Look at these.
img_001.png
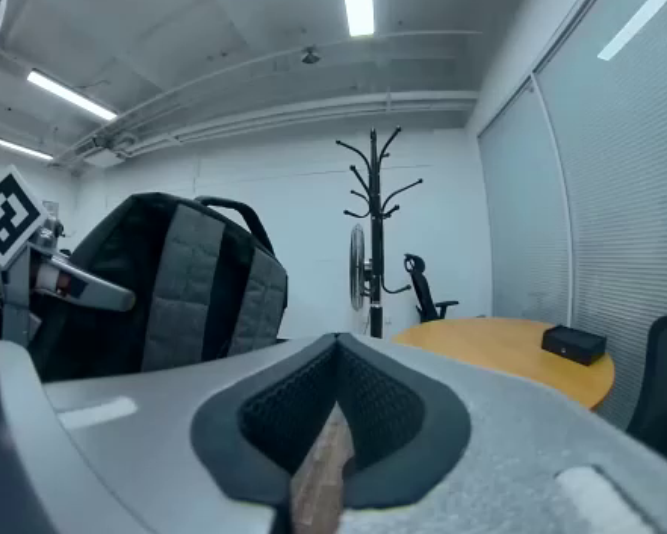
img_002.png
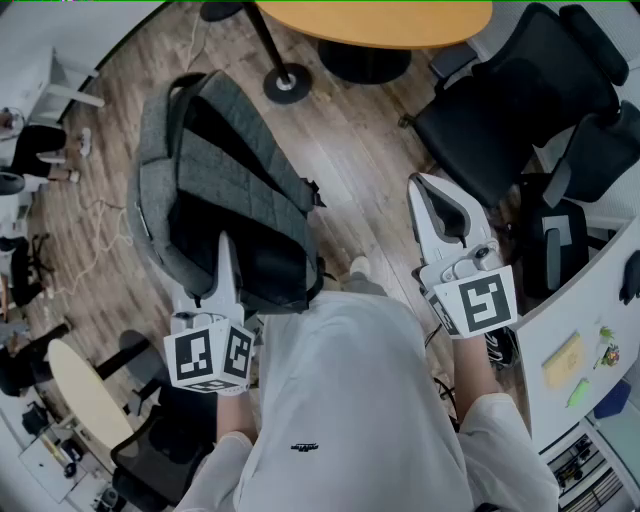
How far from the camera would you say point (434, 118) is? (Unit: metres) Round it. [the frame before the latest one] 2.3 m
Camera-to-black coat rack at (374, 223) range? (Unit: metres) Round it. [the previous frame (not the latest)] 0.9 m
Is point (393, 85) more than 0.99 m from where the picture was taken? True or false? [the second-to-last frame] true
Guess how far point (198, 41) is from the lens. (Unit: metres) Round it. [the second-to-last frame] 1.6 m
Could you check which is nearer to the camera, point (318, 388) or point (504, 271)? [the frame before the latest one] point (318, 388)
